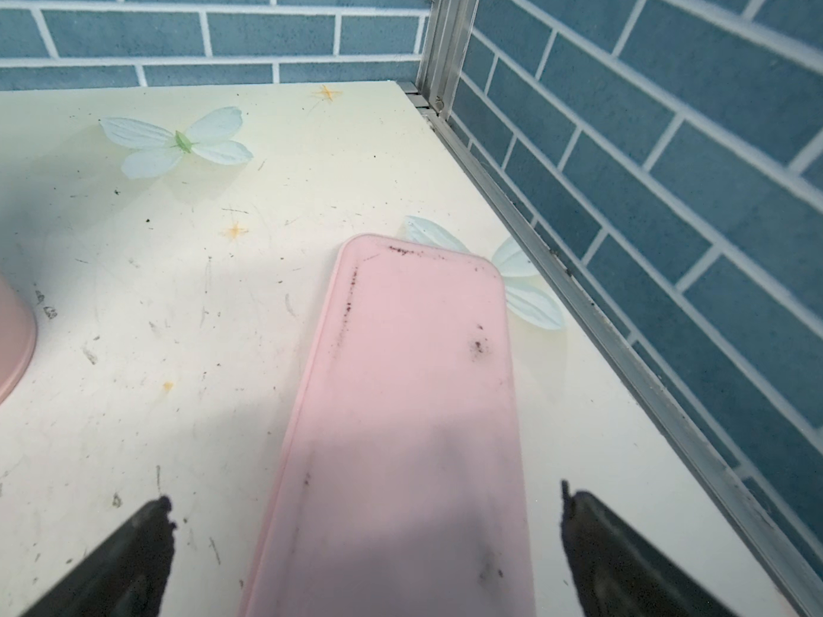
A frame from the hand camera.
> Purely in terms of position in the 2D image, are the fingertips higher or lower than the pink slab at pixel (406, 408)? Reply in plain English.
In the 2D image, the fingertips appear lower than the pink slab at pixel (406, 408).
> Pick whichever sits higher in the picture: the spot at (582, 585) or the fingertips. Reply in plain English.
In the picture, the fingertips appear higher than the spot at (582, 585).
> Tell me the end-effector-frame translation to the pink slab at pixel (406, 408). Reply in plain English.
Using the gripper's own axes, the move from the fingertips to the pink slab at pixel (406, 408) is 1.9 centimetres to the right, 2.6 centimetres down and 6.0 centimetres forward.
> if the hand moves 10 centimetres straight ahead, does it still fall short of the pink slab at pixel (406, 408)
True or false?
False.
